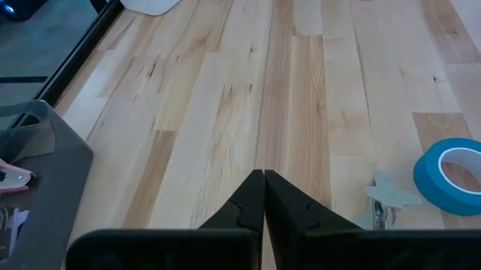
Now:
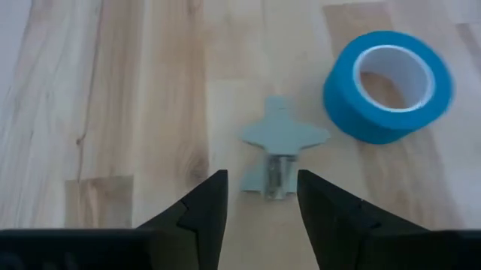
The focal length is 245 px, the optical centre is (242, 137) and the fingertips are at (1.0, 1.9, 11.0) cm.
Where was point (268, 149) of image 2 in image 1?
[382, 203]
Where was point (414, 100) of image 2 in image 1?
out of view
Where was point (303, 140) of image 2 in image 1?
[404, 200]
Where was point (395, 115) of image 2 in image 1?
[471, 195]
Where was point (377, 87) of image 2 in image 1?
[457, 174]
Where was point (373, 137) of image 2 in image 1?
[453, 208]
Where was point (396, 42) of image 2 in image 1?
[472, 146]
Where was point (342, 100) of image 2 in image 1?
[429, 179]
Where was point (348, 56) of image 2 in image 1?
[433, 152]
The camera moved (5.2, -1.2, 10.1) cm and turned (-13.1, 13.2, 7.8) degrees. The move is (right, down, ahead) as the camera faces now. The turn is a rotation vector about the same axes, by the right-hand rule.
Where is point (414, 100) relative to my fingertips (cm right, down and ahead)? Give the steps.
Match in image 1: out of view, so can't triangulate
Depth by eye ~ 13.9 cm
Right of the camera = (x - centre x) * depth / focal length = (414 - 242) * 13.9 / 245 = 9.8 cm
Down from the camera = (y - centre y) * depth / focal length = (100 - 137) * 13.9 / 245 = -2.1 cm
Offset = (right, down, depth) - fingertips = (9.8, -2.1, 13.9) - (1.0, 1.9, 11.0) = (8.8, -4.0, 2.9) cm
Between the fingers? no
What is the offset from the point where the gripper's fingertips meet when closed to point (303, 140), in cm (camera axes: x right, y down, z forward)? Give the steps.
Match in image 1: (404, 200)
Lens distortion: small, but the parallax is too slight for a reliable depth
Depth by eye ~ 10.3 cm
Right of the camera = (x - centre x) * depth / focal length = (303 - 242) * 10.3 / 245 = 2.6 cm
Down from the camera = (y - centre y) * depth / focal length = (140 - 137) * 10.3 / 245 = 0.1 cm
Offset = (right, down, depth) - fingertips = (2.6, 0.1, 10.3) - (1.0, 1.9, 11.0) = (1.6, -1.8, -0.7) cm
Between the fingers? no
